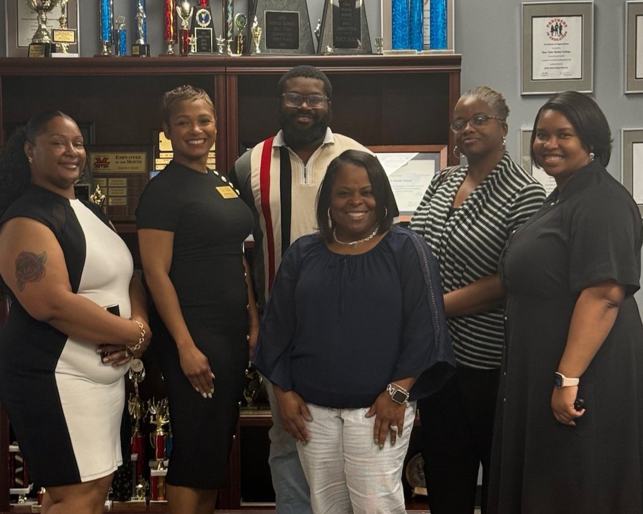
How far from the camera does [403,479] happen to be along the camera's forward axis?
3.40 meters

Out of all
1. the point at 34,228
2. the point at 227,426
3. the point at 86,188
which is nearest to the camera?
the point at 34,228

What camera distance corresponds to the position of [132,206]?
130 inches

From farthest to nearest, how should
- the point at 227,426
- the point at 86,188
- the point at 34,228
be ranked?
the point at 86,188, the point at 227,426, the point at 34,228

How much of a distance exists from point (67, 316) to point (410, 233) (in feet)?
2.97

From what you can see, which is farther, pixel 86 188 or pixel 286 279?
pixel 86 188

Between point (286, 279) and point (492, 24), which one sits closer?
point (286, 279)

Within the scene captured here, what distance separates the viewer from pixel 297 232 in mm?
2637

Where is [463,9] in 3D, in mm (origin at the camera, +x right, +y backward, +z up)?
(592, -3411, 1035)

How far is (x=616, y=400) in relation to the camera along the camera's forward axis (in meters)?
1.97

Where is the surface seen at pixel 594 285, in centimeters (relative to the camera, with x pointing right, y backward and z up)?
(65, -193, -7)

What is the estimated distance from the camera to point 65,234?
2.10 metres

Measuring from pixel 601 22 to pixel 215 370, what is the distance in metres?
2.21

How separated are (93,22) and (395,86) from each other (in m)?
1.29

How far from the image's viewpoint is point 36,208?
2.09 m

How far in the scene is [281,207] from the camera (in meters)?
2.64

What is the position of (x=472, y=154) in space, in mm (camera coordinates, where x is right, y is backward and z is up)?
(440, -2369, 299)

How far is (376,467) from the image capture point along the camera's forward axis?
2.05 meters

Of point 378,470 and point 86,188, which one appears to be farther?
point 86,188

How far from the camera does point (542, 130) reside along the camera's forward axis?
83.9 inches

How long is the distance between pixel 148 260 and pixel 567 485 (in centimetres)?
128

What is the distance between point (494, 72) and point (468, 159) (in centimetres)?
114

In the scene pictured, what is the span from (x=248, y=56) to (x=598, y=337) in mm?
1808
